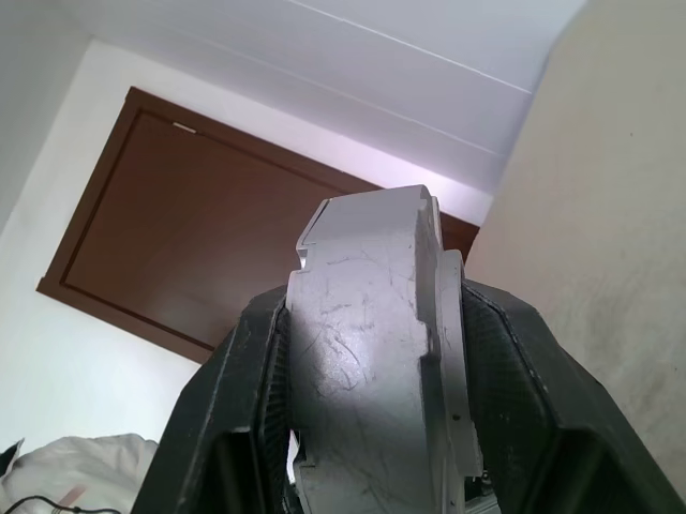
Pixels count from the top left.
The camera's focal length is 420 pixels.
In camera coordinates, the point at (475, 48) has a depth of 863 millimetres.
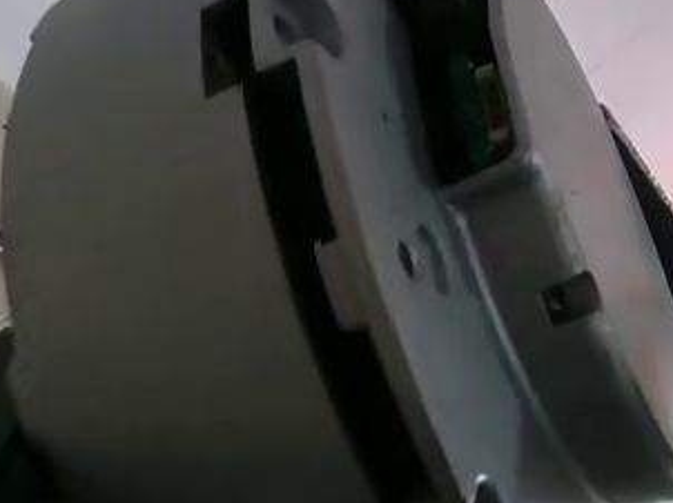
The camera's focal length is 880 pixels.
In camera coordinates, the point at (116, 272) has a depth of 65 millimetres.
